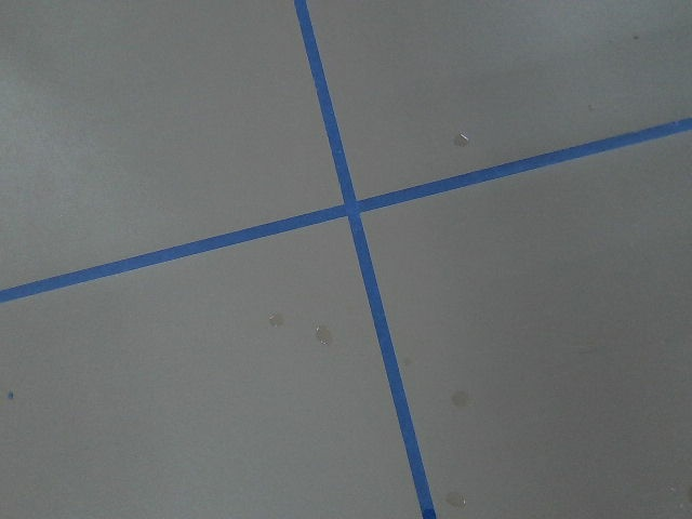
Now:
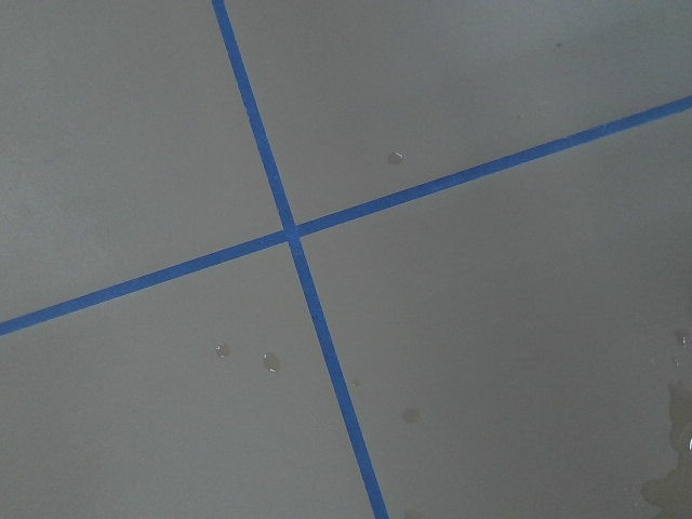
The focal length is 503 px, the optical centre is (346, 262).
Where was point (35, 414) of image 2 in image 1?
[86, 368]
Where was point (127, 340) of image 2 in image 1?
[181, 302]
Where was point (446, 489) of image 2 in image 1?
[490, 474]
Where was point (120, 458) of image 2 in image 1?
[168, 418]
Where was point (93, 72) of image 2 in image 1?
[163, 34]
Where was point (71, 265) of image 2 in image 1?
[131, 224]
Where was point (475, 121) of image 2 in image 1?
[545, 108]
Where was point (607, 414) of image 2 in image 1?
[658, 413]
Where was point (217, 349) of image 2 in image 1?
[271, 318]
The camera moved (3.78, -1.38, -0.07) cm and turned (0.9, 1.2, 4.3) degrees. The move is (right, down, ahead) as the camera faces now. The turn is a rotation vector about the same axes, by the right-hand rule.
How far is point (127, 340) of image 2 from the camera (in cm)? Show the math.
In image 1: (181, 302)
Lens distortion: small
Without the rotation = (181, 302) rotated by (-0.9, -1.2, -4.3) degrees = (173, 323)
Shift in x = 173 − 127 = 46 px
Pixels from centre = 173 − 346 = -173 px
Depth = (focal length × move right − pixels from centre × move ahead) / shift = (503 × 3.78 − (-173) × (-0.07)) / 46 = (1901.34 − 12.11) / 46 = 1889.23 / 46 = 41.1 cm
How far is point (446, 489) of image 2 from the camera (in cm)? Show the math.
In image 1: (490, 474)
Lens distortion: small
Without the rotation = (490, 474) rotated by (-0.9, -1.2, -4.3) degrees = (495, 471)
Shift in x = 495 − 446 = 49 px
Pixels from centre = 495 − 346 = 149 px
Depth = (focal length × move right − pixels from centre × move ahead) / shift = (503 × 3.78 − 149 × (-0.07)) / 49 = (1901.34 − (-10.43)) / 49 = 1911.77 / 49 = 39.0 cm
